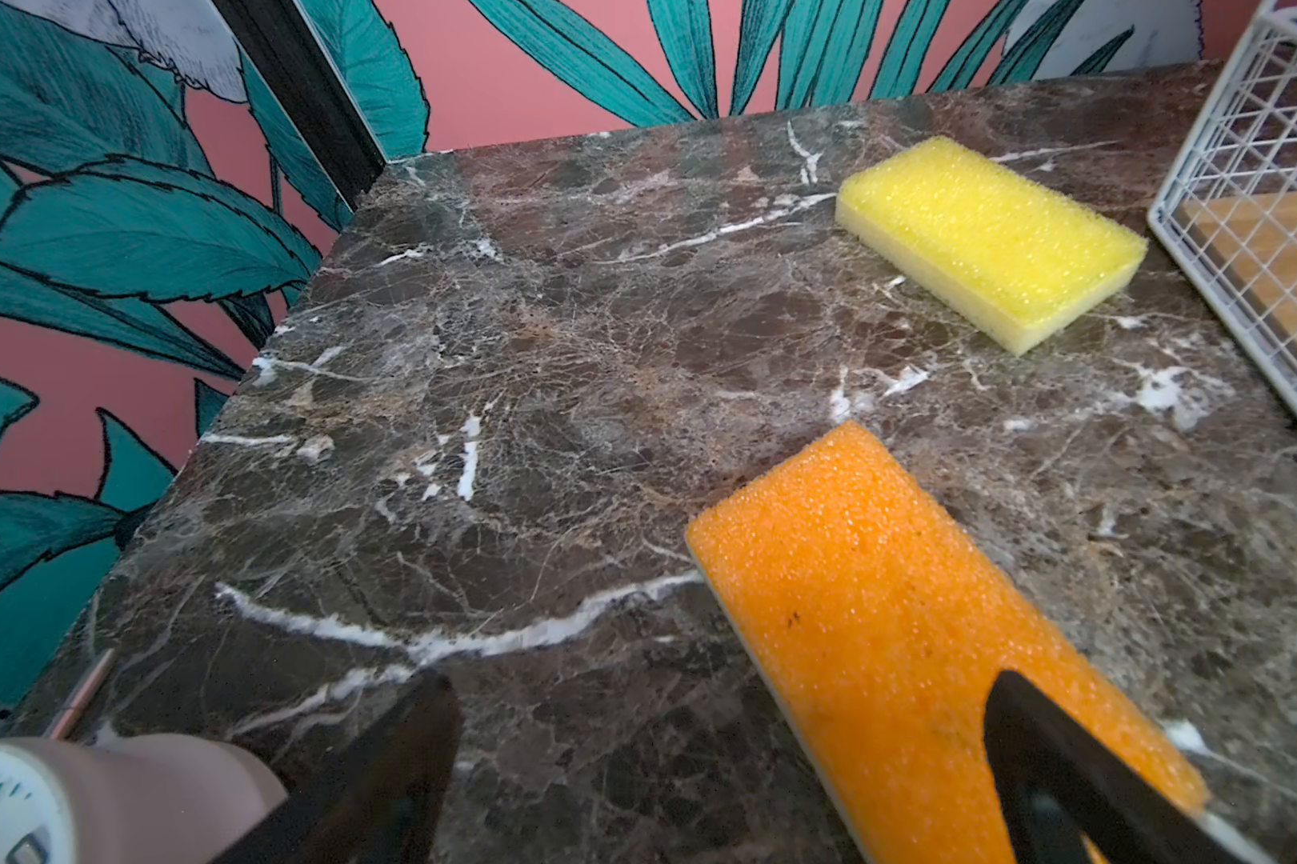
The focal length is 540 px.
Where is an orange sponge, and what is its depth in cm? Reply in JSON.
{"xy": [878, 618], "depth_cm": 14.3}
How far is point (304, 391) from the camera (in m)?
0.251
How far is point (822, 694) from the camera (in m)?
0.133
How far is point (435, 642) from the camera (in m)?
0.173
